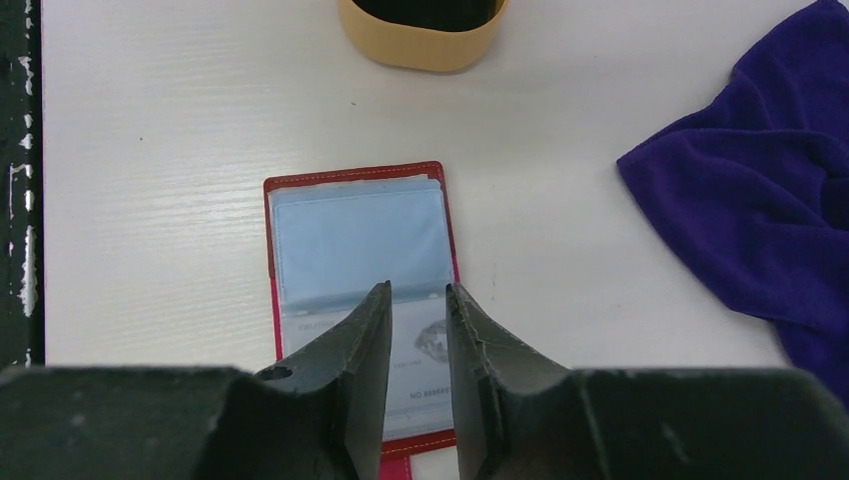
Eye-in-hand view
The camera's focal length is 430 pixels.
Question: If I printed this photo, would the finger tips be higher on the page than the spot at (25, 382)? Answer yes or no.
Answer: Yes

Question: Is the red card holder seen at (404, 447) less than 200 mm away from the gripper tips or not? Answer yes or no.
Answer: Yes

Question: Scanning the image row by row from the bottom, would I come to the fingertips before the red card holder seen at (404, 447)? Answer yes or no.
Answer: No

